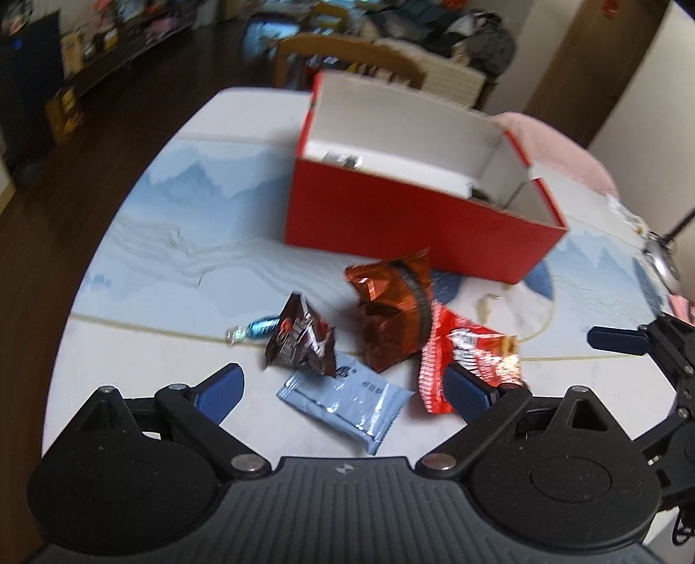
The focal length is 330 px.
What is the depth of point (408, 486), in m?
0.05
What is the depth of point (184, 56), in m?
2.26
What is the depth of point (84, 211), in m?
1.13
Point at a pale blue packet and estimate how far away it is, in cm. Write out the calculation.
Location: (343, 401)
Edge pixels: (306, 372), (392, 424)
Size in the image = sqrt((392 - 306)^2 + (424 - 372)^2) = 100 px
True size: about 7.6 cm
Depth = focal length * true size / size in the image = 330 * 7.6 / 100 = 25.1 cm
